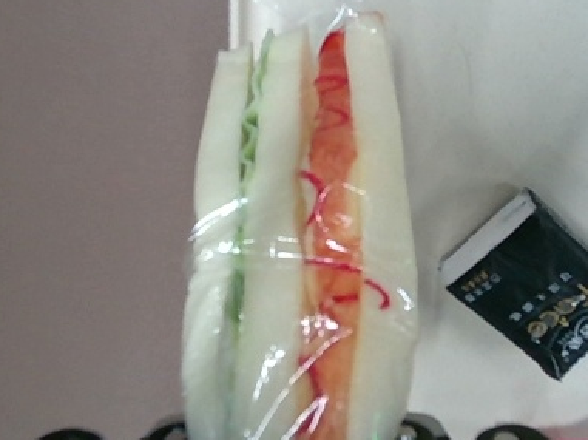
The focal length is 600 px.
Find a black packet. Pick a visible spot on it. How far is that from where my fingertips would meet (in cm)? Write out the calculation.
Where the fingertips would meet: pixel (310, 382), depth ≈ 15.5 cm
Black packet: pixel (520, 270), depth ≈ 24.2 cm
Ahead = object depth − fingertip depth = 24.2 − 15.5 = 8.7 cm
Right of the fingertips ≈ 8.0 cm
Down from the fingertips ≈ -1.6 cm
Distance = √(ahead² + right² + down²) = √(8.7² + 8.0² + (-1.6)²) = 11.9 cm
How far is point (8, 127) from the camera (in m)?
0.257
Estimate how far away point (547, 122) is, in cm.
24.9
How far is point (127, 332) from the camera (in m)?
0.294
